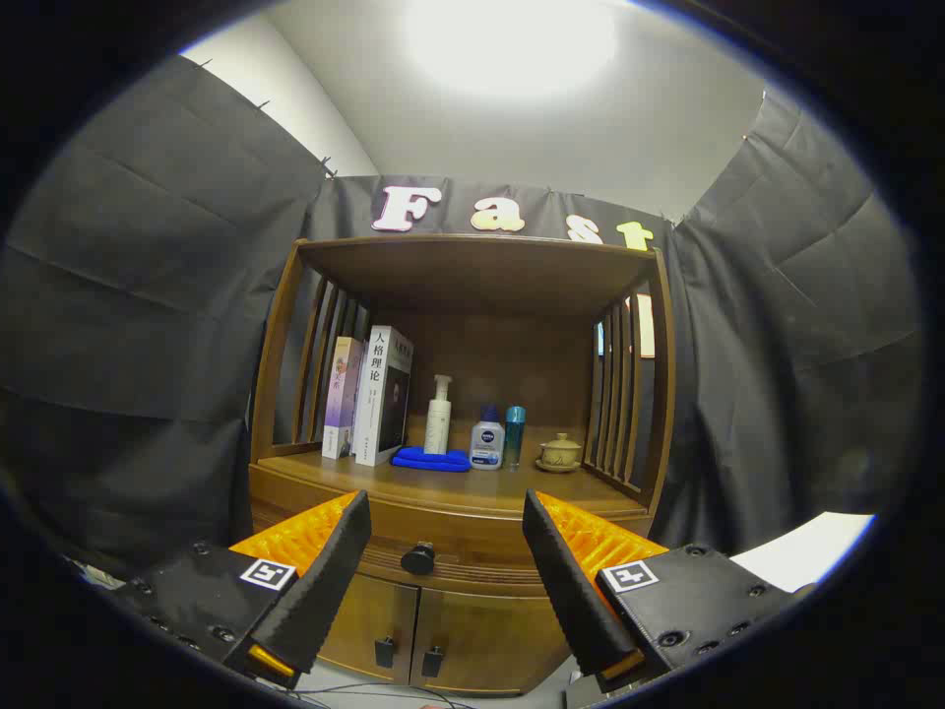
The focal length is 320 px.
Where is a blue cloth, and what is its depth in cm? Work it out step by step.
Pixel: (411, 459)
Opposite edges: (394, 456), (469, 461)
Span in pixels = sqrt((469 - 394)**2 + (461 - 456)**2) = 75 px
True span ~ 13.0 cm
Distance = focal length * true span / span in pixels = 320 * 13.0 / 75 = 55.5 cm
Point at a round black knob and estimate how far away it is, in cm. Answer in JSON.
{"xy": [420, 557], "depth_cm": 27.6}
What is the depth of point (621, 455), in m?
0.464
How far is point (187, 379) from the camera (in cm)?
68.1
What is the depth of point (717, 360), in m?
0.962
